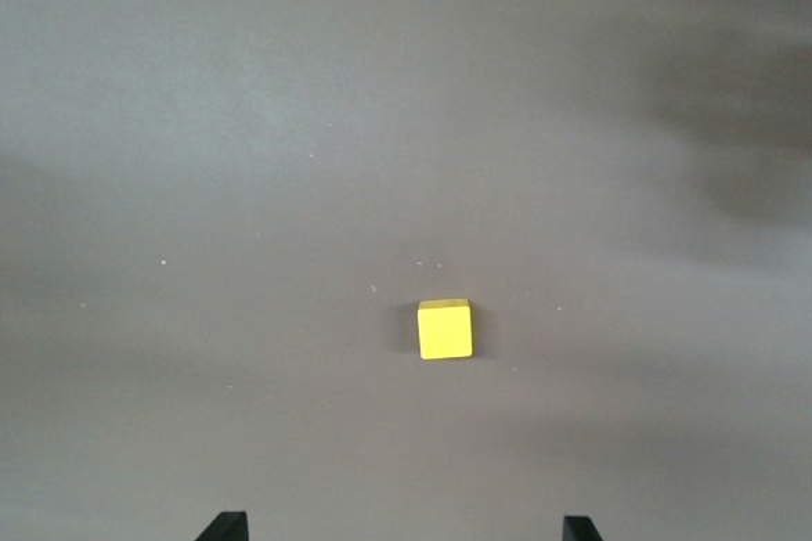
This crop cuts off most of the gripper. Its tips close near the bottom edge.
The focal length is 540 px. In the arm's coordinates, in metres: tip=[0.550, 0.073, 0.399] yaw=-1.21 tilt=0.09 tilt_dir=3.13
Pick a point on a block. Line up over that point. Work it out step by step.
Block: pixel (443, 331)
Going straight down, the gripper lands at: (443, 323)
Offset right in the image ≈ 0.001 m
Offset up in the image ≈ -0.007 m
Image right, in the arm's axes = (cos(yaw), sin(yaw)) = (cos(-1.21), sin(-1.21)) = (0.353, -0.936)
Image up, in the arm's axes = (-sin(yaw), cos(yaw)) = (0.936, 0.353)
Move = offset right · image right + offset up · image up = 0.001 · (0.353, -0.936) + (-0.007) · (0.936, 0.353) = (-0.006, -0.003) m
Target = tip + move = (0.550, 0.073) + (-0.006, -0.003) = (0.544, 0.070) m
Length of the move = √((-0.006)² + (-0.003)²) = 0.007 m
Lined up to begin with (within 0.02 m)? 0.007 < 0.02, so yes
